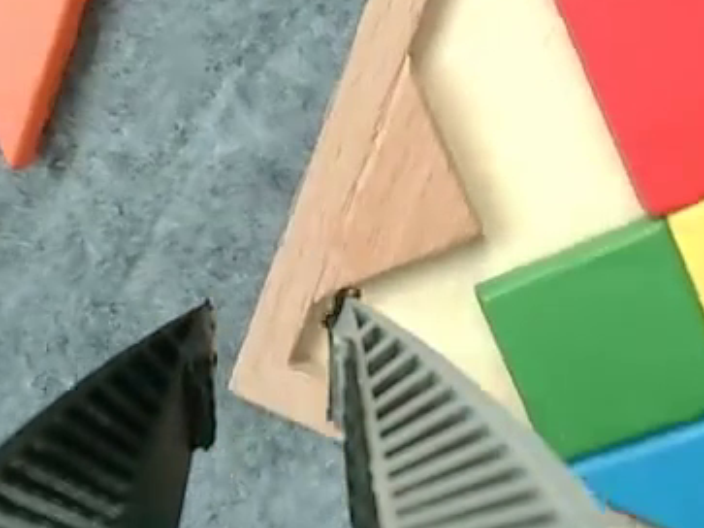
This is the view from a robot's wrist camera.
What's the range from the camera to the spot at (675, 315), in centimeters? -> Approx. 16.4 cm
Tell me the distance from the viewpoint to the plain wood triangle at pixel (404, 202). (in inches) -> Approx. 6.7 in
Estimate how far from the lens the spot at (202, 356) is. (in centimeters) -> Approx. 11.8 cm
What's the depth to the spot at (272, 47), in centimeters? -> Approx. 16.9 cm
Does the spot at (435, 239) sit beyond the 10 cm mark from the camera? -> Yes
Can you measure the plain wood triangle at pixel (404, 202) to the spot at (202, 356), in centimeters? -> Approx. 6.4 cm
